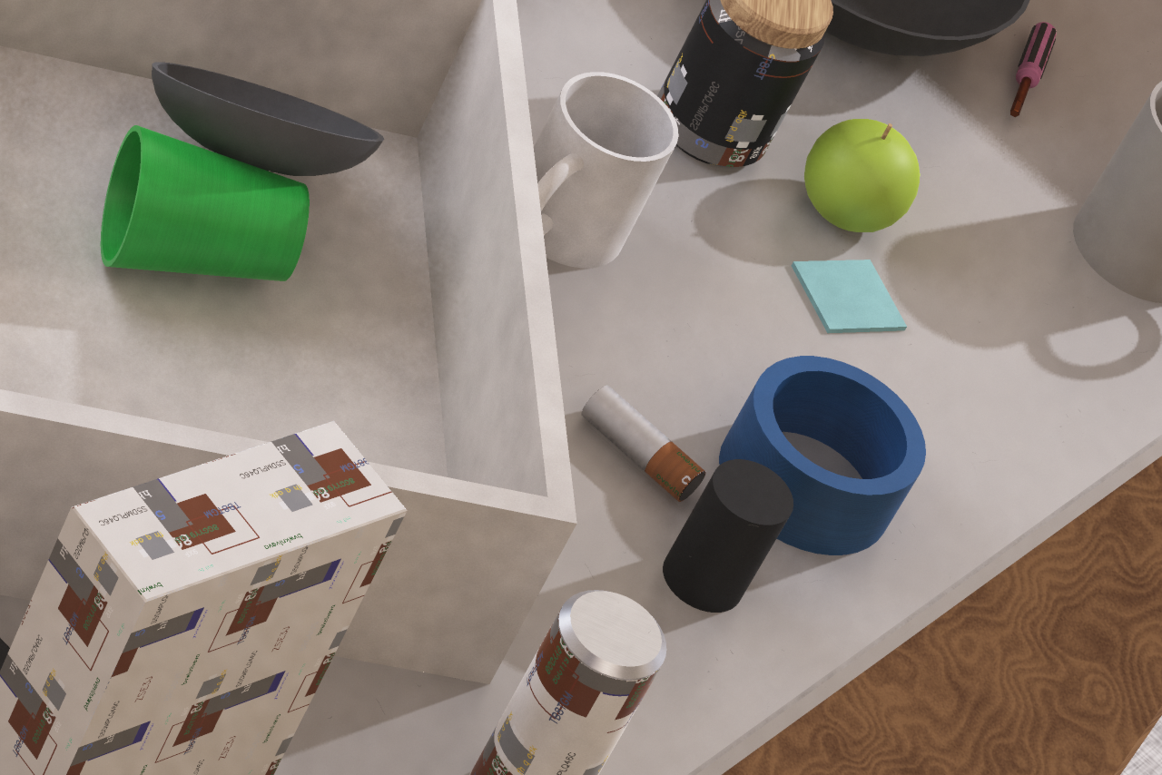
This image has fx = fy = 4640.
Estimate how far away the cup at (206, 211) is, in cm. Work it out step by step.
Actual size ~ 6.2 cm
Endpoints: (196, 274), (216, 154)
Apparent size = sqrt((216 - 196)**2 + (274 - 154)**2) = 122 px
Distance = focal length * actual size / apparent size = 4640 * 6.2 / 122 = 235.8 cm
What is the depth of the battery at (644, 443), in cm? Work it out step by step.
Actual size ~ 7.3 cm
Endpoints: (591, 396), (695, 489)
Apparent size = sqrt((695 - 591)**2 + (489 - 396)**2) = 140 px
Distance = focal length * actual size / apparent size = 4640 * 7.3 / 140 = 241.9 cm
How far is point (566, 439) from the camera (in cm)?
222.2
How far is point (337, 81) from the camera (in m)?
2.49
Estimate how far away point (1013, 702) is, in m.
3.26
